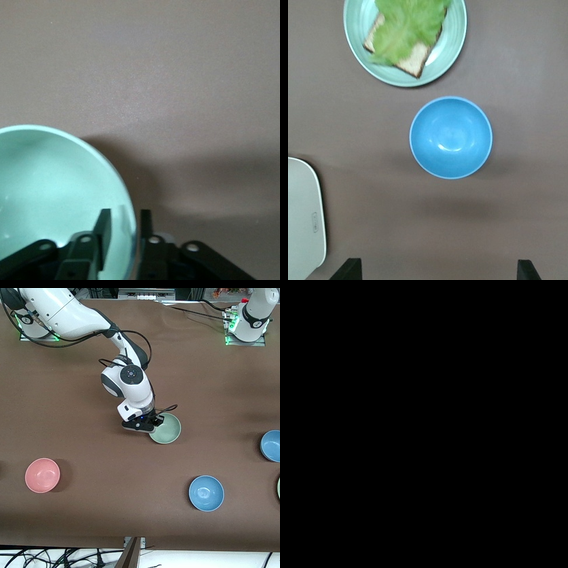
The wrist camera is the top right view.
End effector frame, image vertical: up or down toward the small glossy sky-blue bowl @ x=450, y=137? Up
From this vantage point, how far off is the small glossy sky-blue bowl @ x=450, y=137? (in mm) Approximately 470 millimeters
